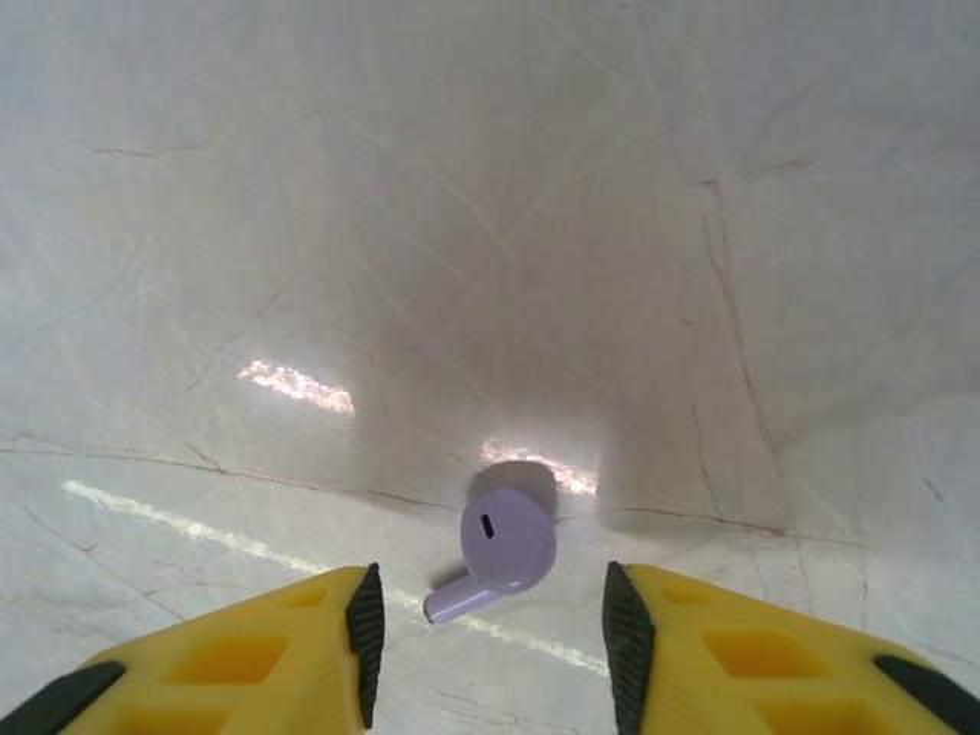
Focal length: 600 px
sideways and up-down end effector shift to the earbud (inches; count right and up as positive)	[0.1, 0.2]
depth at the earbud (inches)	3.8
